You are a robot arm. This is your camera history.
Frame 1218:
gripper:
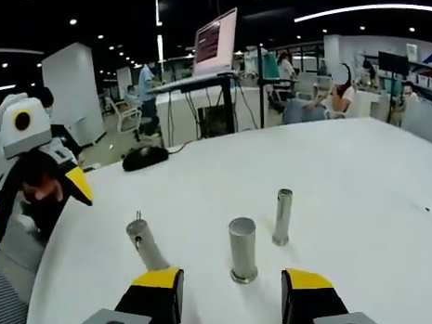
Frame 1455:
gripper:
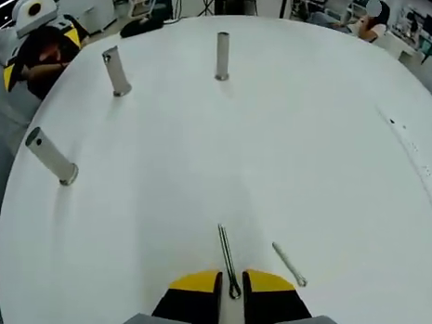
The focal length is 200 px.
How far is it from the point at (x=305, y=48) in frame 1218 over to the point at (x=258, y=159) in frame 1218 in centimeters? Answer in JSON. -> {"result_cm": 613.0}
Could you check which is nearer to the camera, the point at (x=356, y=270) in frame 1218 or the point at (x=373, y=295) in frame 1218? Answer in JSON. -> {"result": "point at (x=373, y=295) in frame 1218"}
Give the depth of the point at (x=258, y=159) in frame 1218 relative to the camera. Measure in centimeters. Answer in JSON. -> {"result_cm": 38.9}
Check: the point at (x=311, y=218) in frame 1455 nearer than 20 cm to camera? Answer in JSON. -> {"result": true}
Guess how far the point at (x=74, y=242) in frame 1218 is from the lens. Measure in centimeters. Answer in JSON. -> {"result_cm": 21.3}
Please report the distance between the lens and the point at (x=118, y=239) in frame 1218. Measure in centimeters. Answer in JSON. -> {"result_cm": 21.9}
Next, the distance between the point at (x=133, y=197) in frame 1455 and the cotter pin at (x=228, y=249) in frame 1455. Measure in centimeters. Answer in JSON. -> {"result_cm": 8.5}
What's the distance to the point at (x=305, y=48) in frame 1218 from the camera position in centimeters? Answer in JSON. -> {"result_cm": 474.5}
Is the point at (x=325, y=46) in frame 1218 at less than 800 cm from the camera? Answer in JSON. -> {"result": true}
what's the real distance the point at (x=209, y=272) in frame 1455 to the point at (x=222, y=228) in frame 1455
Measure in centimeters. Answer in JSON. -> {"result_cm": 4.0}
